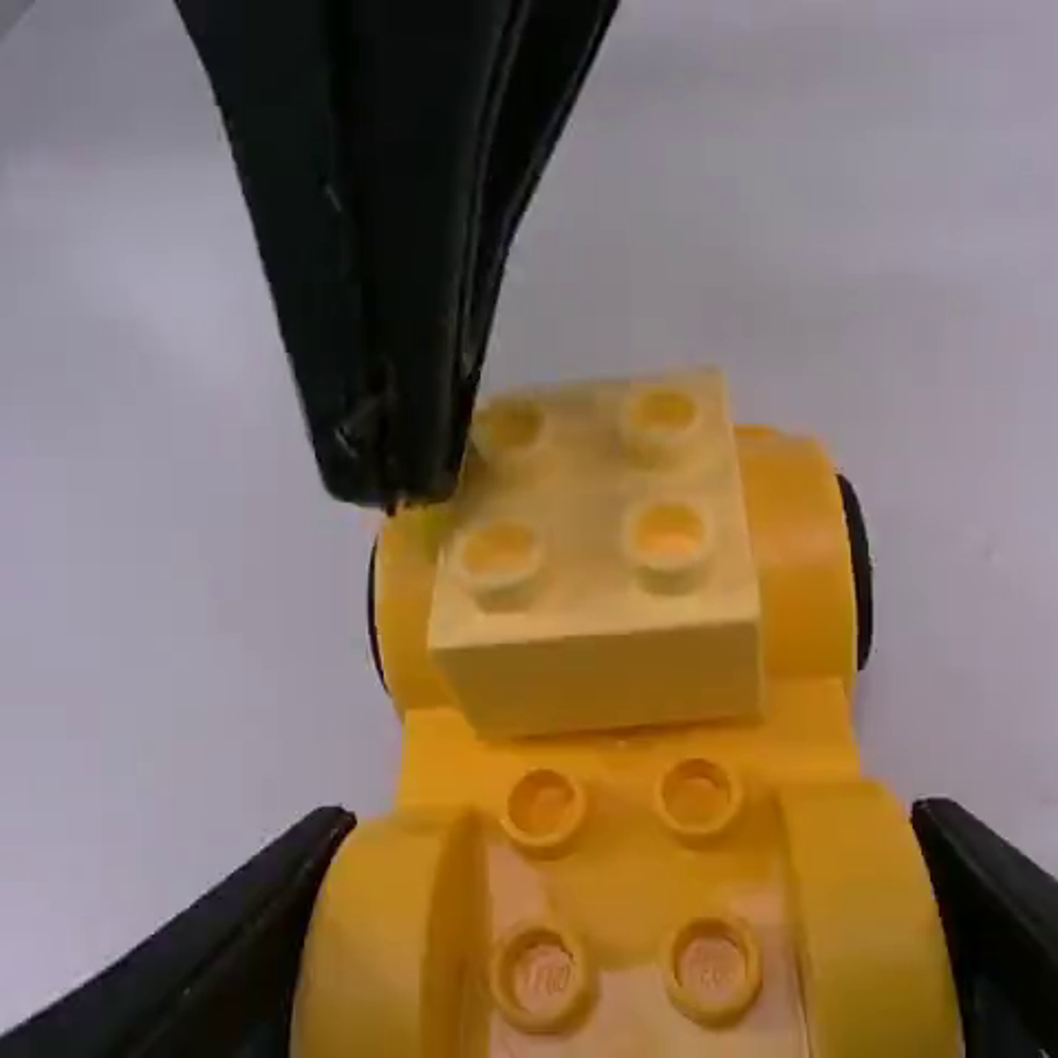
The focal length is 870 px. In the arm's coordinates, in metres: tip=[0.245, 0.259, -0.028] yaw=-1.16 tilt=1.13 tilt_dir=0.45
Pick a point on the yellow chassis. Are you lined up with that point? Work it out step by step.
Yellow chassis: at (633, 763)
Where the gripper would land if lowered vertically: (639, 856)
Offset right in the picture ~ 0.000 m
Offset up in the picture ~ 0.008 m
Picture right, in the arm's axes = (cos(yaw), sin(yaw)) = (cos(-1.16), sin(-1.16)) = (0.399, -0.917)
Picture up, in the arm's axes = (-sin(yaw), cos(yaw)) = (0.917, 0.399)
Move = offset right * picture right + offset up * picture up = 0.000 * (0.399, -0.917) + 0.008 * (0.917, 0.399) = (0.007, 0.003) m
New position = tip + move = (0.245, 0.259) + (0.007, 0.003) = (0.252, 0.262) m
Distance to move = sqrt(0.007**2 + 0.003**2) = 0.008 m
Lined up (within 0.02 m)? 0.008 < 0.02, so yes
